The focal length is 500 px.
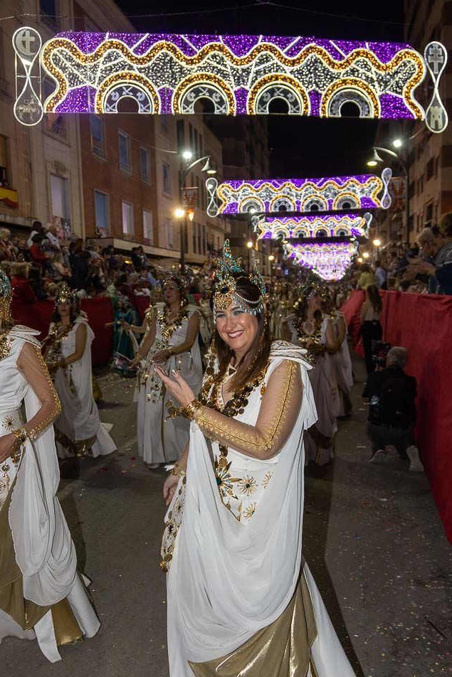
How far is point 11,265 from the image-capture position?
8.88m

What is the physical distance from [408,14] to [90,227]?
37.0 m

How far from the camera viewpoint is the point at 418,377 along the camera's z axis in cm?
626

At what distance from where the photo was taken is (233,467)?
7.30 ft

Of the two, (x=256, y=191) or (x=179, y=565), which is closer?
(x=179, y=565)

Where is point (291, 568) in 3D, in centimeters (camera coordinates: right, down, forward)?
(28, 98, 212)

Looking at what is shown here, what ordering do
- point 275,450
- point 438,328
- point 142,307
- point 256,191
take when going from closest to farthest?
point 275,450
point 438,328
point 142,307
point 256,191

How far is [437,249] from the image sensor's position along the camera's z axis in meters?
6.28

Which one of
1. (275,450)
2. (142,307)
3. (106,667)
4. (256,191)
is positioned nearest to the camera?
(275,450)

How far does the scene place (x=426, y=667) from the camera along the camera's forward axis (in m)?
2.81

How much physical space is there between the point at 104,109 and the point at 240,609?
31.4 ft

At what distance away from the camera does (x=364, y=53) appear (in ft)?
31.1

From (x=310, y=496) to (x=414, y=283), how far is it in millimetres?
7044

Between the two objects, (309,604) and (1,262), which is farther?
(1,262)

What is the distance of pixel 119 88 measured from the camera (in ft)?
31.3

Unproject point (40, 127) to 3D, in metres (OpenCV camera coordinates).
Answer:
(-6.17, -7.01, 16.81)

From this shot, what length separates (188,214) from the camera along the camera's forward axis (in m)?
20.3

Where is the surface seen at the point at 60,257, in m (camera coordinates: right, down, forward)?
(-4.40, -2.14, 13.35)

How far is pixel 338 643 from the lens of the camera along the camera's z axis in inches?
91.2

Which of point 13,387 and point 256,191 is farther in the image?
point 256,191

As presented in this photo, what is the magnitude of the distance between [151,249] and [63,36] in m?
17.5

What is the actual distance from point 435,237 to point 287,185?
678 inches

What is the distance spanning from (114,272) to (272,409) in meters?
14.6
